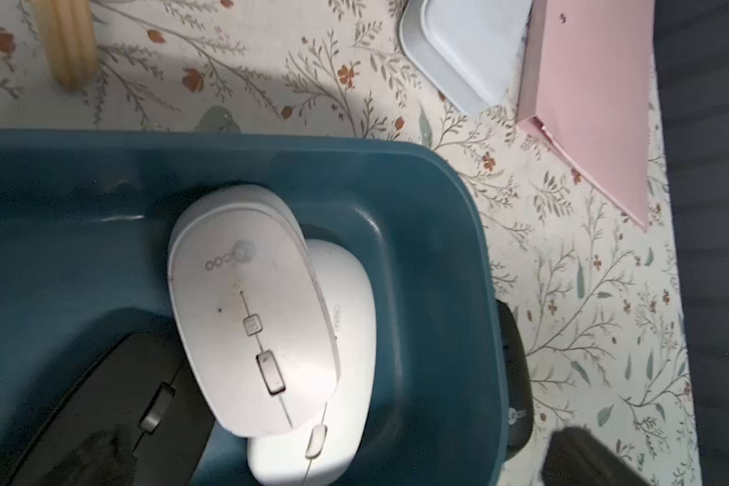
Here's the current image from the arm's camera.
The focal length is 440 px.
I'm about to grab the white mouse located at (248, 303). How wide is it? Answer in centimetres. 5.4 cm
